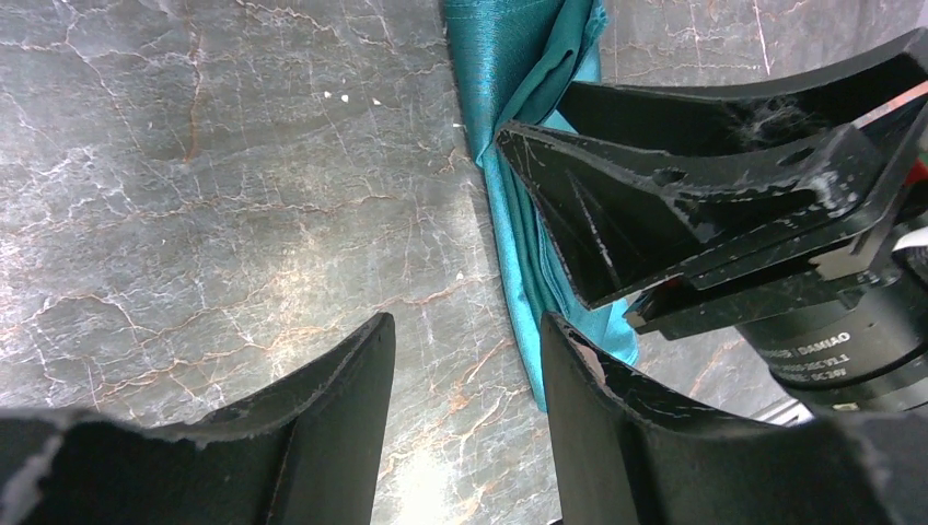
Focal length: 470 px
Operator: Are the gripper fingertips closer than 10 cm to the fabric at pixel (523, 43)?
Robot: no
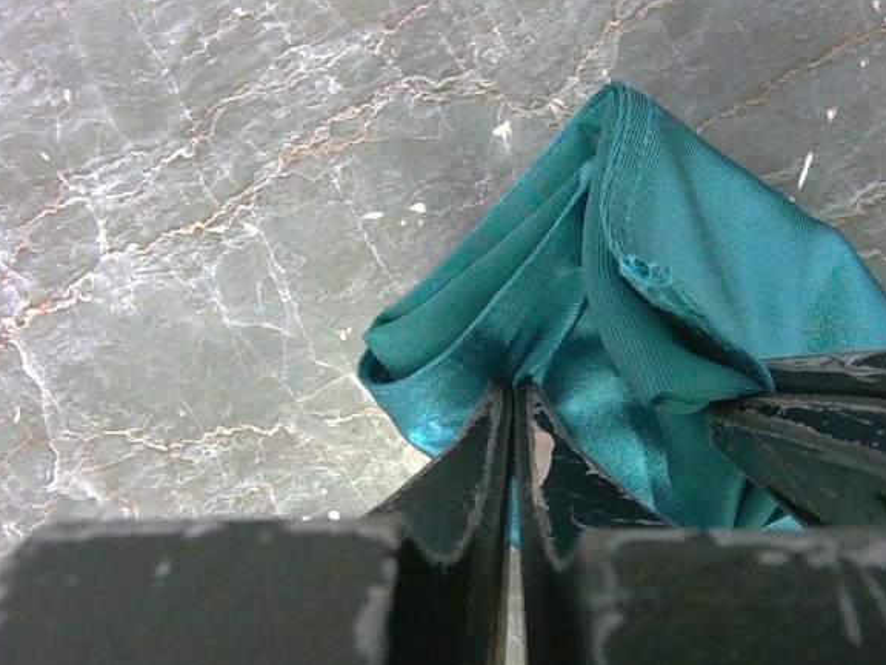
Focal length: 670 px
Operator: Are the gripper fingertips closer than 4 cm to the fabric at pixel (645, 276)?
Robot: no
